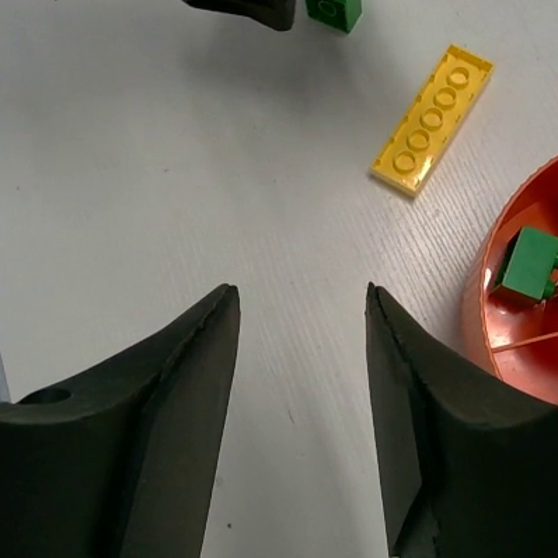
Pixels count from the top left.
Tell me the sideways offset of the yellow lego @ column 410, row 156 relative to the end effector.
[A] 56 mm to the left
[B] 56 mm to the right
Answer: B
Which direction and how far sideways to align the fingertips with the green lego @ column 334, row 4, in mm?
Answer: 11 mm to the right
What's the approach distance from the fingertips to the green lego @ column 334, row 4?
[A] 461 mm
[B] 1620 mm
[C] 246 mm
[D] 865 mm
Answer: C
Please report the distance between the lens and the yellow lego @ column 410, row 156.
[A] 172 mm
[B] 327 mm
Answer: B
